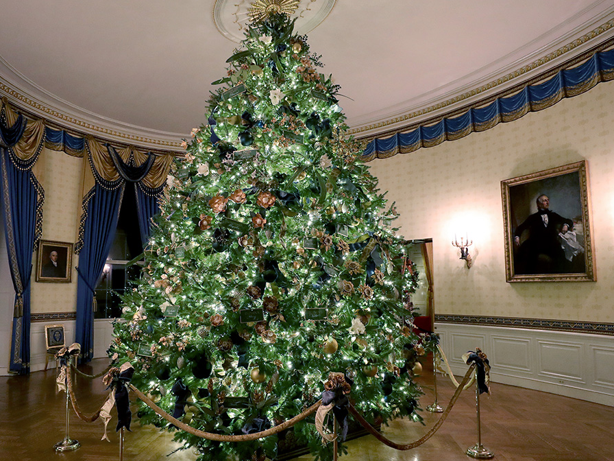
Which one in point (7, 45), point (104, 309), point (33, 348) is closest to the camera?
point (7, 45)

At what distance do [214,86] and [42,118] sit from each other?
3.10 meters

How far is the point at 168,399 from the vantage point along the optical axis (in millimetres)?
3630

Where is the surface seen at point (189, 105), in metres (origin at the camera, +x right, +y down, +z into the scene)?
(-2.18, -2.28, 7.79)

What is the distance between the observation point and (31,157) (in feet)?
22.9

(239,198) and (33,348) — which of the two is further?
(33,348)

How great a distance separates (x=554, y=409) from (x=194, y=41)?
6.52m

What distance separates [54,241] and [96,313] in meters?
1.77

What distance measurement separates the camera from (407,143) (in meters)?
8.28

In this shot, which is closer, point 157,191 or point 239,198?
point 239,198

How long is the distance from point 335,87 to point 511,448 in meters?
3.57

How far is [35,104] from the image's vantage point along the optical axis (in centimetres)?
715

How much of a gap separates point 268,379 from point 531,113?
5.76 m

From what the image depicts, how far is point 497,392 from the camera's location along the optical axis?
5941 mm

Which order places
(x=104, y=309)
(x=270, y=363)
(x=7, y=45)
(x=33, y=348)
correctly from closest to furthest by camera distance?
(x=270, y=363) → (x=7, y=45) → (x=33, y=348) → (x=104, y=309)

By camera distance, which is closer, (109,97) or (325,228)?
(325,228)

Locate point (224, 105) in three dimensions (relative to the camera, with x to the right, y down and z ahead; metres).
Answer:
(-0.74, -1.10, 3.76)

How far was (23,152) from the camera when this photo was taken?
685 centimetres

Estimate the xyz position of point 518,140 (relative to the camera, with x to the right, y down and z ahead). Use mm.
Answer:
(3198, -1351, 6755)

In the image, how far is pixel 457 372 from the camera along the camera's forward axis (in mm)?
7289

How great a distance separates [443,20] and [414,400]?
4600 mm

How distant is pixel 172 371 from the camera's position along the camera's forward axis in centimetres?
335

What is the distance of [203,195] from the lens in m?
3.69
